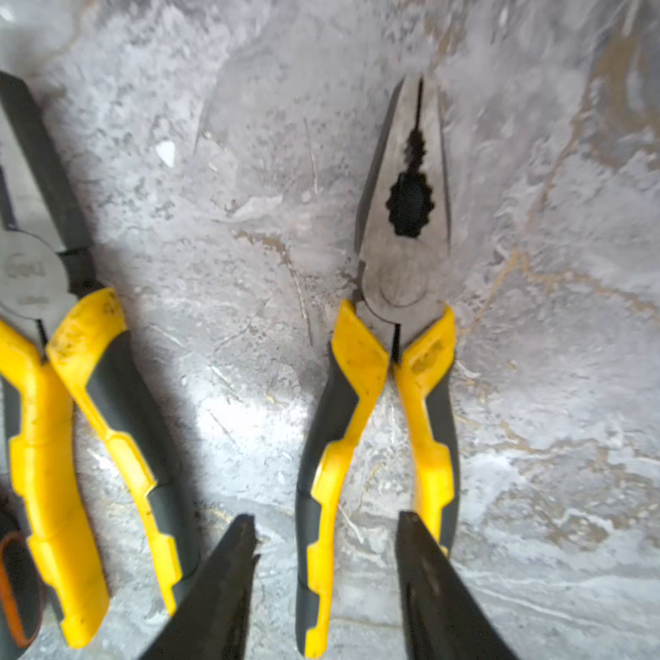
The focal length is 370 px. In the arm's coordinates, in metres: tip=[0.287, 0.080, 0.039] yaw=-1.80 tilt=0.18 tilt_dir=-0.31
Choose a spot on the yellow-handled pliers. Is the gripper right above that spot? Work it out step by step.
Yellow-handled pliers: at (51, 322)
Going straight down, the gripper lands at: (333, 495)
Error right in the image: about -0.077 m
Error up in the image: about 0.049 m
Image right, in the arm's axes = (cos(yaw), sin(yaw)) = (cos(-1.80), sin(-1.80)) = (-0.227, -0.974)
Image up, in the arm's axes = (-sin(yaw), cos(yaw)) = (0.974, -0.227)
Move = error right * image right + error up * image up = -0.077 * (-0.227, -0.974) + 0.049 * (0.974, -0.227) = (0.065, 0.064) m
New position = tip + move = (0.287, 0.080) + (0.065, 0.064) = (0.352, 0.144) m
Distance to move = sqrt(0.065^2 + 0.064^2) = 0.091 m
Lined up (within 0.02 m)? 0.091 >= 0.02, so no
